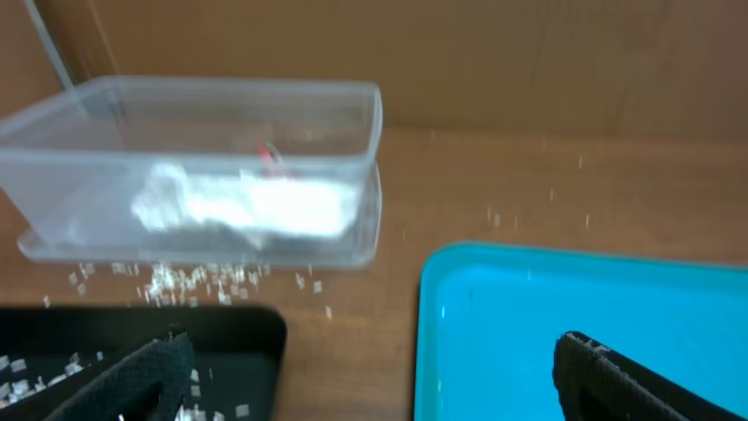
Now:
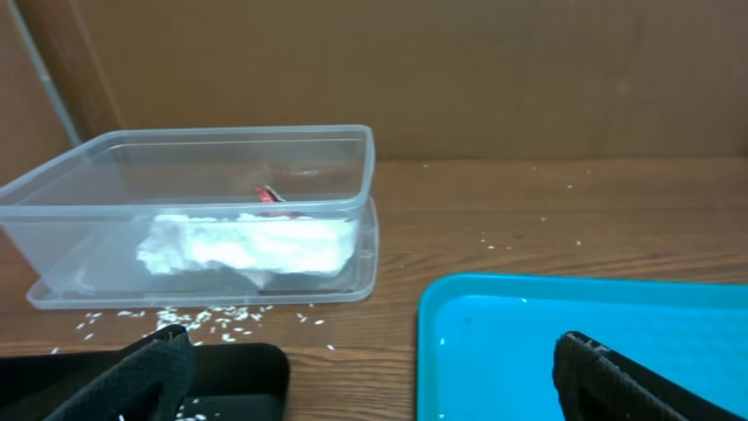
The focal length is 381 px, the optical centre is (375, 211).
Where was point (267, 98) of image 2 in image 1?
[271, 55]
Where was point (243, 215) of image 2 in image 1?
[242, 172]
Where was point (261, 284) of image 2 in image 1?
[259, 245]
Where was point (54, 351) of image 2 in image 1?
[47, 303]
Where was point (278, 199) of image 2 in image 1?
[280, 160]
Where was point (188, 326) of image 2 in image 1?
[183, 283]
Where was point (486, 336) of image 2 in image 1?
[488, 309]
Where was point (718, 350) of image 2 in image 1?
[721, 335]
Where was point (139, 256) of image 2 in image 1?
[134, 209]
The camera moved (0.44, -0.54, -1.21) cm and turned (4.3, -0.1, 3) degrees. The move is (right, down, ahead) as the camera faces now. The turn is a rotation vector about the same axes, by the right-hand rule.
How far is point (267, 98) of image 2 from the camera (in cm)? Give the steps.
Same point in image 1: (271, 55)
Lens distortion: small
With the camera's turn undone = (271, 55) rotated by (-4.3, 0.1, -3) degrees = (267, 93)
Disparity in y = 93 - 98 = -5 px, too small to triangulate
Depth ≈ 57.6 cm
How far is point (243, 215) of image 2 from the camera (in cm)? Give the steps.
Same point in image 1: (242, 172)
Lens distortion: small
With the camera's turn undone = (242, 172) rotated by (-4.3, 0.1, -3) degrees = (242, 208)
Disparity in y = 208 - 215 = -7 px, too small to triangulate
Depth ≈ 29.2 cm
